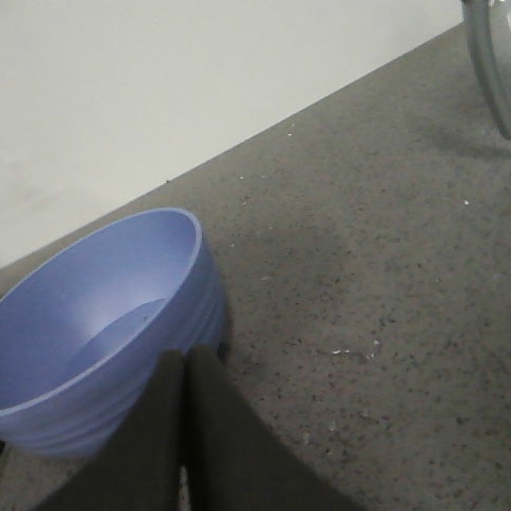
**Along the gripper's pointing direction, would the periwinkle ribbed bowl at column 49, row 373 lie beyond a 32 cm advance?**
no

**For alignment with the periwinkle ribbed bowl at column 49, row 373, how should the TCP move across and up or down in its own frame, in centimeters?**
It's 8.5 cm left and 11.8 cm down in the gripper's frame.

